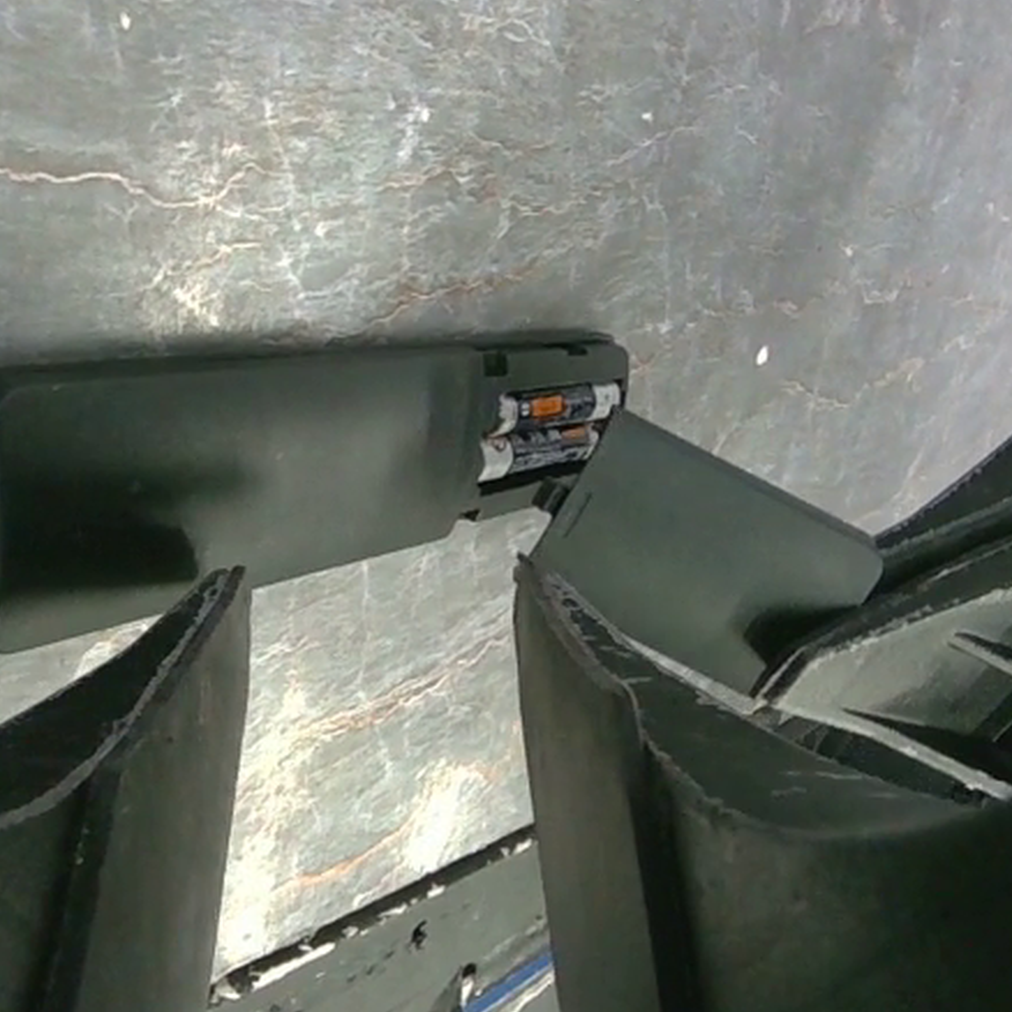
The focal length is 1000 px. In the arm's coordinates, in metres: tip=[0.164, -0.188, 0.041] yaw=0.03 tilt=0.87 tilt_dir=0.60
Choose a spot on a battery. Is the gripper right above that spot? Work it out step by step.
Battery: pixel (534, 410)
Going straight down, the gripper lands at: (282, 542)
Error right in the picture ≈ 0.065 m
Error up in the picture ≈ 0.005 m
Picture right, in the arm's axes = (cos(yaw), sin(yaw)) = (cos(0.03), sin(0.03)) = (1.000, 0.030)
Picture up, in the arm's axes = (-sin(yaw), cos(yaw)) = (-0.030, 1.000)
Move = error right * picture right + error up * picture up = 0.065 * (1.000, 0.030) + 0.005 * (-0.030, 1.000) = (0.065, 0.007) m
New position = tip + move = (0.164, -0.188) + (0.065, 0.007) = (0.229, -0.181) m
Distance to move = sqrt(0.065^2 + 0.007^2) = 0.065 m
Lined up (within 0.02 m)? 0.065 >= 0.02, so no
